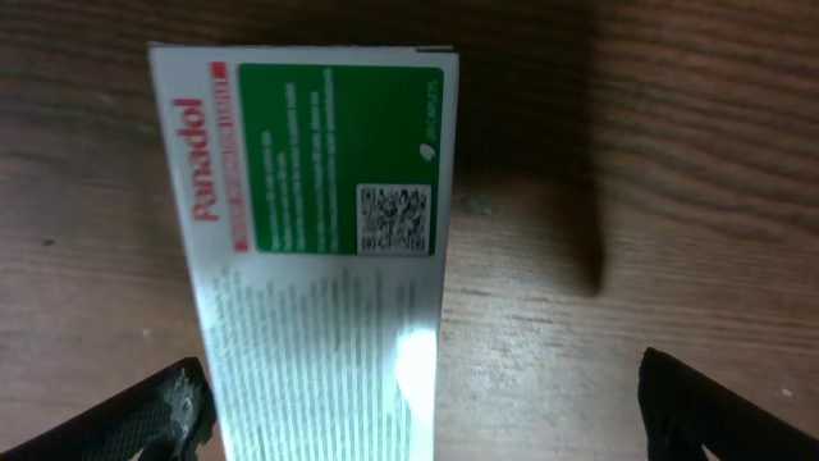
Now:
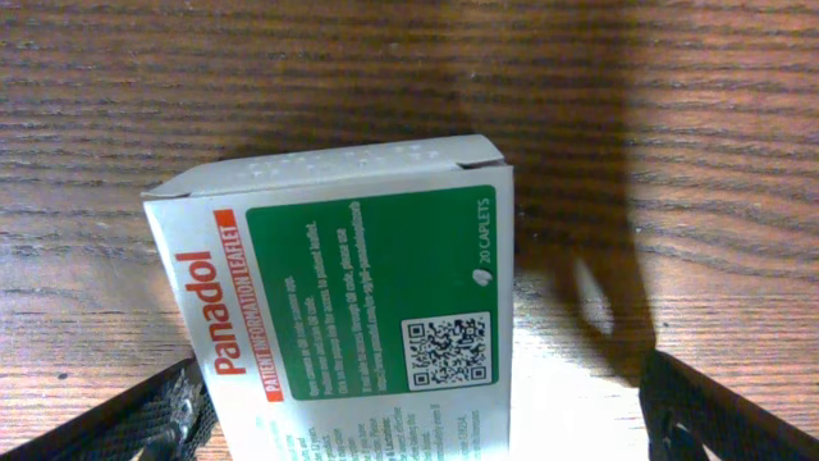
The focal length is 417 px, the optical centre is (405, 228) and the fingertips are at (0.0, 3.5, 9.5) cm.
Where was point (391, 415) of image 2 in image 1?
[340, 277]
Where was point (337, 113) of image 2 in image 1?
[328, 21]
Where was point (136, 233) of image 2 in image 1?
[136, 111]
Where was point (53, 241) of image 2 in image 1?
[57, 110]
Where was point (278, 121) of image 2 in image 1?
[275, 21]
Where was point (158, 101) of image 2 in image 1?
out of view
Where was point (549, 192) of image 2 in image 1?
[520, 121]
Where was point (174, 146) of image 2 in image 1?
[181, 33]
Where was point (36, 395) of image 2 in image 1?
[18, 258]
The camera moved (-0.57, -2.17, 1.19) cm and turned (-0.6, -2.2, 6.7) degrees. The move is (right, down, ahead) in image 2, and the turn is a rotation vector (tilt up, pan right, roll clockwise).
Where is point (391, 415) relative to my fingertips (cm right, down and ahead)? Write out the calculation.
In image 1: (340, 277)
Lens distortion: small
Without the rotation = (340, 277) rotated by (0.6, 2.2, -6.7) degrees = (362, 279)
Disparity in y = 279 - 415 = -136 px
Pixels from centre = 279 - 228 = 51 px
Depth = (focal length × move down - pixels from centre × move ahead) / disparity = (417 × (-2.17) - 51 × 1.19) / (-136) = (-904.89 - 60.69) / (-136) = -965.58 / (-136) = 7.1 cm
Right of the camera = (x - centre x) × depth / focal length = (391 - 405) × 7.1 / 417 = -0.2 cm
Down from the camera = (y - centre y) × depth / focal length = (415 - 228) × 7.1 / 417 = 3.2 cm
From the fingertips = (right, down, depth) - fingertips = (-0.2, 3.2, 7.1) - (0.0, 3.5, 9.5) = (-0.2, -0.3, -2.4) cm
Would closing now pinch that exact spot? maybe
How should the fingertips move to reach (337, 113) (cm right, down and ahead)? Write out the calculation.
In image 1: (328, 21)
Lens distortion: small
Without the rotation = (328, 21) rotated by (0.6, 2.2, -6.7) degrees = (320, 27)
Disparity in y = 27 - 113 = -86 px
Pixels from centre = 27 - 228 = -201 px
Depth = (focal length × move down - pixels from centre × move ahead) / disparity = (417 × (-2.17) - (-201) × 1.19) / (-86) = (-904.89 - (-239.19)) / (-86) = -665.7 / (-86) = 7.7 cm
Right of the camera = (x - centre x) × depth / focal length = (337 - 405) × 7.7 / 417 = -1.3 cm
Down from the camera = (y - centre y) × depth / focal length = (113 - 228) × 7.7 / 417 = -2.1 cm
From the fingertips = (right, down, depth) - fingertips = (-1.3, -2.1, 7.7) - (0.0, 3.5, 9.5) = (-1.3, -5.6, -1.8) cm
Would closing now pinch that exact spot? no
